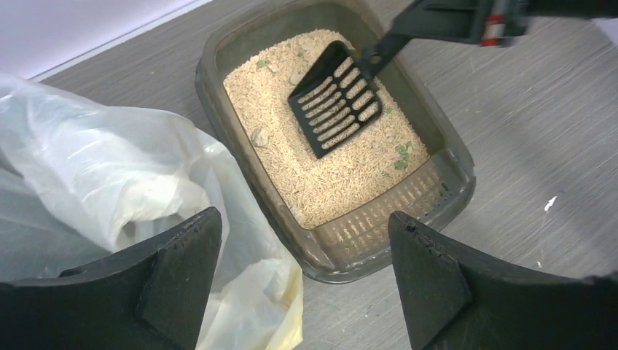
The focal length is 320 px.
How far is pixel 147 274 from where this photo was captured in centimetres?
8.1

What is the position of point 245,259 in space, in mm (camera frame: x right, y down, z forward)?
(-50, 64, 246)

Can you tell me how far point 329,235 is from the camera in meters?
0.35

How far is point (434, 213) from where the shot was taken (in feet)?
1.20

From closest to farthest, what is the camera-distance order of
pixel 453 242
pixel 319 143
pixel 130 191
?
pixel 453 242
pixel 130 191
pixel 319 143

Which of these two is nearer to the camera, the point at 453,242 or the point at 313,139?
the point at 453,242

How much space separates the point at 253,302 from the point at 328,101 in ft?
0.82

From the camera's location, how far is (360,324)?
40.0 centimetres

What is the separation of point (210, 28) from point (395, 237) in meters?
0.48

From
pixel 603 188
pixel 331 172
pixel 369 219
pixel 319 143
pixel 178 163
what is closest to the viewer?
pixel 178 163

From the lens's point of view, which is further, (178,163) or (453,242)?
(178,163)

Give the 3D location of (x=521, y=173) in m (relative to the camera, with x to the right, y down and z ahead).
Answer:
(0.313, -0.006, 0.459)

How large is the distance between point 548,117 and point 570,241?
0.617 feet

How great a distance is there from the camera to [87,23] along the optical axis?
45.2 centimetres

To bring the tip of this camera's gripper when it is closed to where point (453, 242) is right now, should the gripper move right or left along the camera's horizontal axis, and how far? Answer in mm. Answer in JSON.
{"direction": "right", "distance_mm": 48}

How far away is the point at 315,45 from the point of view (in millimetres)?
471

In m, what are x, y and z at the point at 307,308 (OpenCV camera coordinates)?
(-0.002, 0.168, 0.402)

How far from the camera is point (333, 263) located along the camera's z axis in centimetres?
34.2

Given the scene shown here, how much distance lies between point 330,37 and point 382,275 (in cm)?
35.4

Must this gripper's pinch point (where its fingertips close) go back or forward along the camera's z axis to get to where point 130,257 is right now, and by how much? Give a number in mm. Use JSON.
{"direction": "back", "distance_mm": 63}

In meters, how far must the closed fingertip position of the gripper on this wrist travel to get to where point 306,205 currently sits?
0.27

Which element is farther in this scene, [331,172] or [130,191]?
[331,172]

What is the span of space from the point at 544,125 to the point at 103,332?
23.20 inches

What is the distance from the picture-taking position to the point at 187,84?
0.47m

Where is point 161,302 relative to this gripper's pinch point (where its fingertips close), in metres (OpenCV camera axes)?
(-0.039, 0.018, -0.062)

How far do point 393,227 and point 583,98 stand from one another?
1.821 feet

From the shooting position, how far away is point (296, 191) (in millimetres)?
421
